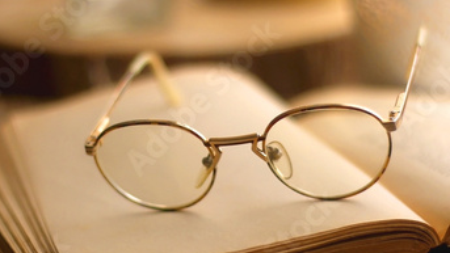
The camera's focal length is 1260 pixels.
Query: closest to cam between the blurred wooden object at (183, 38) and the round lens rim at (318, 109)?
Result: the round lens rim
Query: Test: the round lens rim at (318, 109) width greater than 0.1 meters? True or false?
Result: false
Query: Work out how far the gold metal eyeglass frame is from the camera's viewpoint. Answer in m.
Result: 0.523 meters
